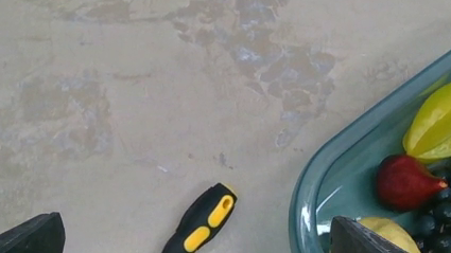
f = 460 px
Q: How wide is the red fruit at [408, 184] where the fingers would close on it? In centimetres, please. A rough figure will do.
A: ~5 centimetres
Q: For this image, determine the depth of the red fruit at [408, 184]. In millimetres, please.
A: ~375 millimetres
